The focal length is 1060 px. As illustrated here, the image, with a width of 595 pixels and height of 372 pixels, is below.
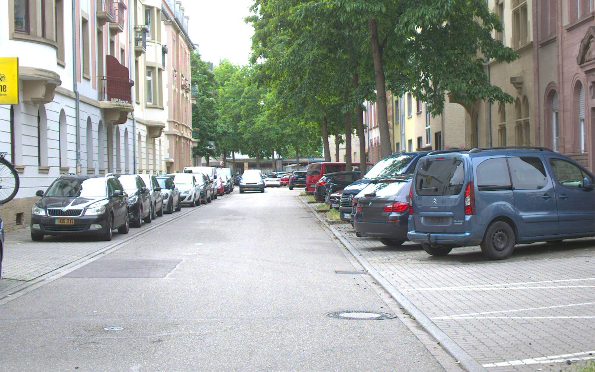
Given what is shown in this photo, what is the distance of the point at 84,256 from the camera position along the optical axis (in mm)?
19992

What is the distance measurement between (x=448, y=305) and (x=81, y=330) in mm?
4463

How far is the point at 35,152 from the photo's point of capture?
29400mm

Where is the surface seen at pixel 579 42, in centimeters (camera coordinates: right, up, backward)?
(761, 373, -2850)

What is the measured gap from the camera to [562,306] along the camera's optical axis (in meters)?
12.0

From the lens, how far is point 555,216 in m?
17.7

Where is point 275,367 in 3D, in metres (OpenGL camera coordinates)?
(-0.16, -1.49, -8.62)

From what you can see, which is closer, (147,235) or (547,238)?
(547,238)

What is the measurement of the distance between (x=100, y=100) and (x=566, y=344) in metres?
32.8

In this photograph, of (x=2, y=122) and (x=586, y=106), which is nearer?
(x=2, y=122)

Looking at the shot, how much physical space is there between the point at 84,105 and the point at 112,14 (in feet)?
21.3

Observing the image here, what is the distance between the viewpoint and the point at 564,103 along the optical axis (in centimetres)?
3150

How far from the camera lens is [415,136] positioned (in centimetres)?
6443

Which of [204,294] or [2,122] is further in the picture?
[2,122]

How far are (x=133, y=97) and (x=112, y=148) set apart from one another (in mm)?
2593

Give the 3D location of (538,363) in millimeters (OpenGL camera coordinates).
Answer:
(1961, -1452, -8575)

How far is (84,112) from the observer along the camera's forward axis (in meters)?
36.6

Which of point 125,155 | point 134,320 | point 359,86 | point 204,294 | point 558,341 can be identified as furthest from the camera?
point 125,155

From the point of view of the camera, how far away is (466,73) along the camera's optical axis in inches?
1225

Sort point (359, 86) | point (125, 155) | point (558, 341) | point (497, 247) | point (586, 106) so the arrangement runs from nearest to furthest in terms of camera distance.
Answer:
point (558, 341) < point (497, 247) < point (586, 106) < point (359, 86) < point (125, 155)

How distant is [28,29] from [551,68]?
1539cm

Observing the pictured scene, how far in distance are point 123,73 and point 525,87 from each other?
17.6 m

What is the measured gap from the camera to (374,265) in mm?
18384
